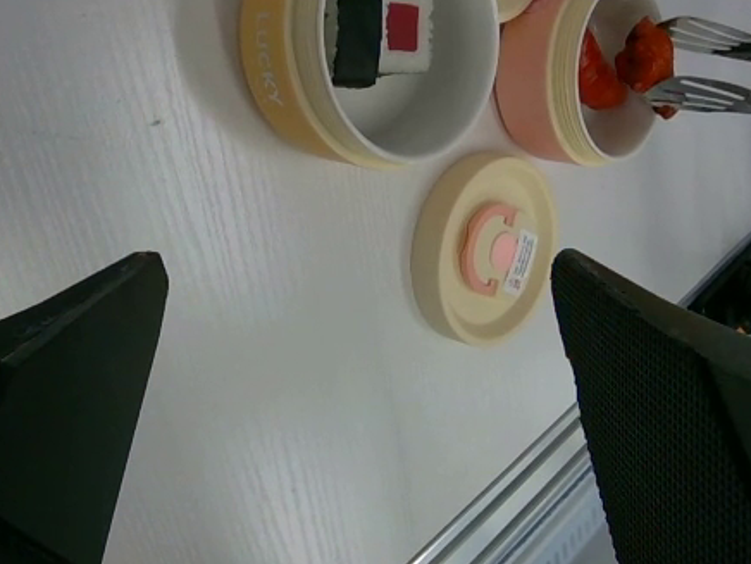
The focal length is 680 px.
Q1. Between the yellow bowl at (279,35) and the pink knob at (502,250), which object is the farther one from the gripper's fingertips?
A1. the pink knob

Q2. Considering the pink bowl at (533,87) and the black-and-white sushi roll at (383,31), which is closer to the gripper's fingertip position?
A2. the black-and-white sushi roll

